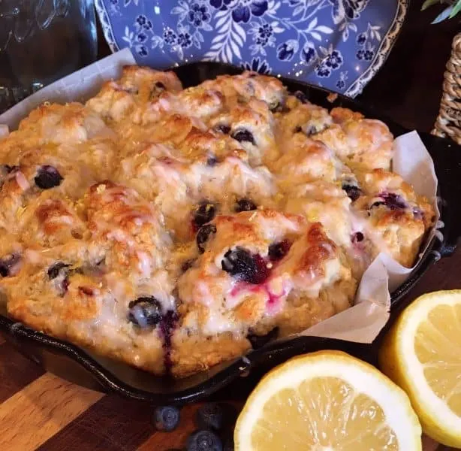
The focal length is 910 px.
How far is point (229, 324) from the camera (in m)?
0.33
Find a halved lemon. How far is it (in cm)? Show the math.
Location: (327, 408)
Opposite edges: (243, 408), (413, 411)
Span in the image = sqrt((413 - 243)**2 + (411 - 408)**2) = 170 px
Physical span ~ 5.9 cm
Distance from the camera = focal length * physical span / span in the image = 910 * 5.9 / 170 = 31.6 cm
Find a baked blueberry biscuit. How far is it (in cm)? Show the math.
Location: (257, 284)
Opposite edges: (173, 335), (333, 243)
Span in the image = sqrt((333 - 173)**2 + (335 - 243)**2) = 185 px
Physical span ~ 6.8 cm
Distance from the camera = focal length * physical span / span in the image = 910 * 6.8 / 185 = 33.4 cm
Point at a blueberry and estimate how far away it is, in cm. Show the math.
Location: (245, 265)
Opposite edges: (224, 256), (268, 275)
Span in the image = sqrt((268 - 224)**2 + (275 - 256)**2) = 48 px
Physical span ~ 1.8 cm
Distance from the camera = focal length * physical span / span in the image = 910 * 1.8 / 48 = 34.1 cm
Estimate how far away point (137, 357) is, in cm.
32.9
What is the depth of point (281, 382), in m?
0.31
